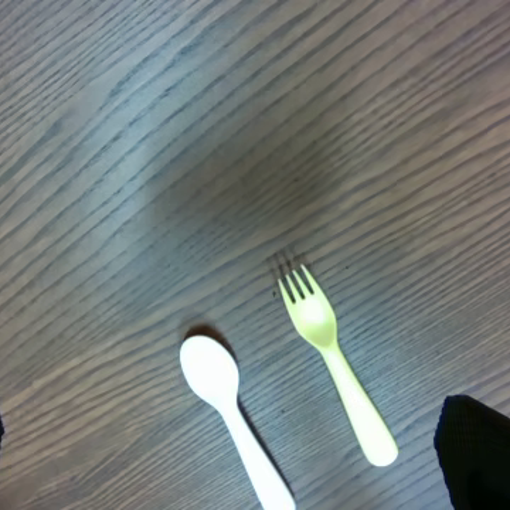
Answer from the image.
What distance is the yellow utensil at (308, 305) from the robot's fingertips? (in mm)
The fingertips are 195 mm from the yellow utensil at (308, 305).

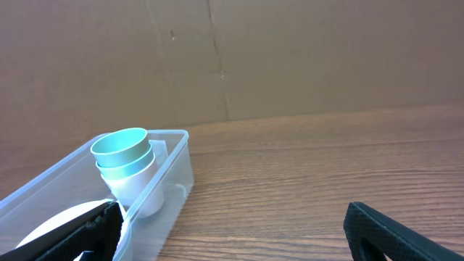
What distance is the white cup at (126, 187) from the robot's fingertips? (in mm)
The fingertips are 265 mm from the white cup at (126, 187).

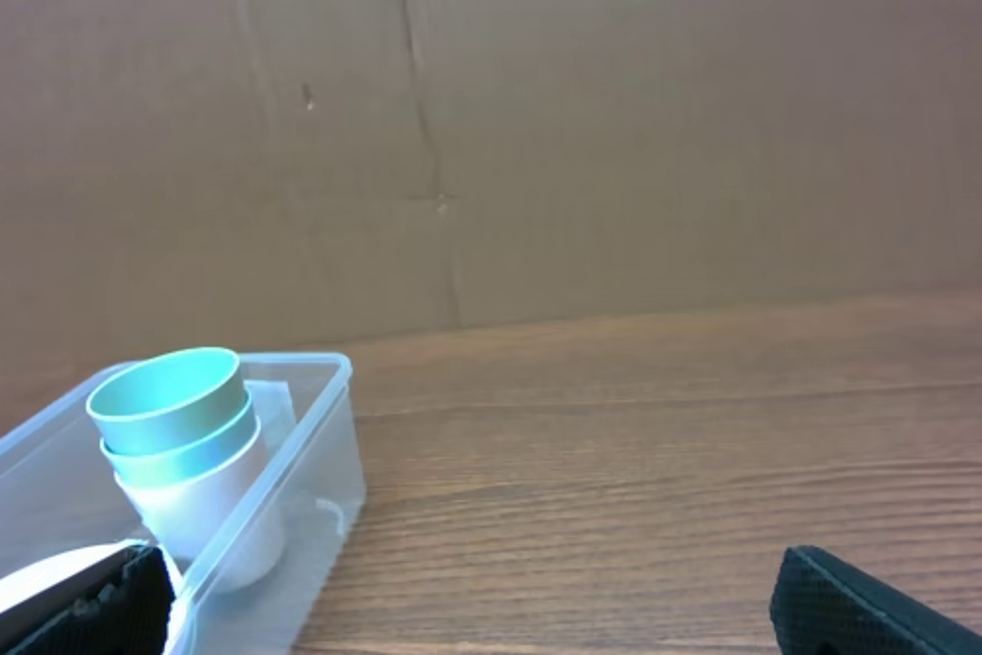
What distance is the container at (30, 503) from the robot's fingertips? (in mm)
The fingertips are 367 mm from the container at (30, 503).

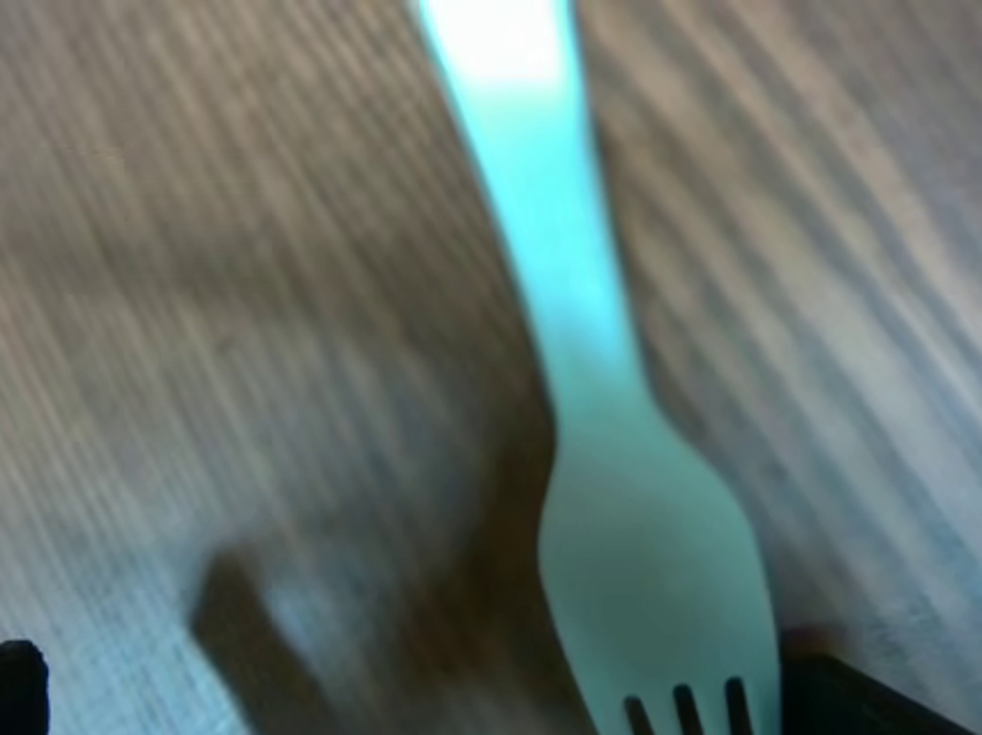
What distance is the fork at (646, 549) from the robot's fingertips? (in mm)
The fingertips are 35 mm from the fork at (646, 549).

